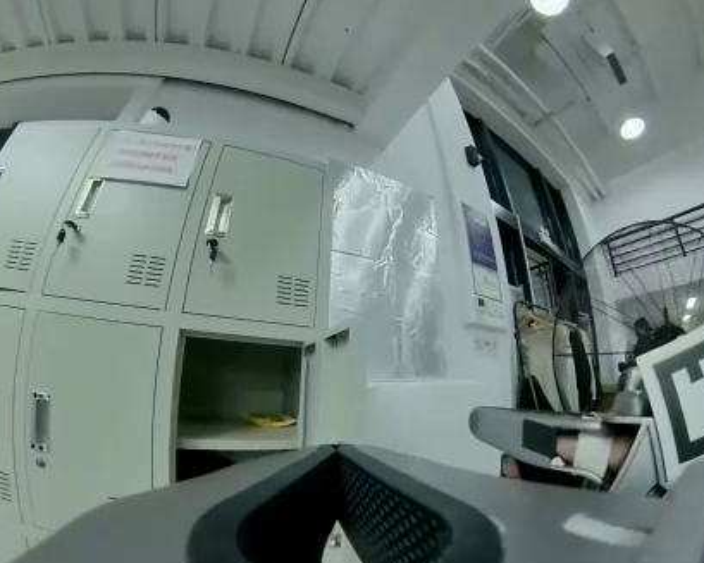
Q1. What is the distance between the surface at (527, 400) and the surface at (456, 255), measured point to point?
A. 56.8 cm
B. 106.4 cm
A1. B

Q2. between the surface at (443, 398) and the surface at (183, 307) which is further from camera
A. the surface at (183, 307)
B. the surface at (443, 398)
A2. B

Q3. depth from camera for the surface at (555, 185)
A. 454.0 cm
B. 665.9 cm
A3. A

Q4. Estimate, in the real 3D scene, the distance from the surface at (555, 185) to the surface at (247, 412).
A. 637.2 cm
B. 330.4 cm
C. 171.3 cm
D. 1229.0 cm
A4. A

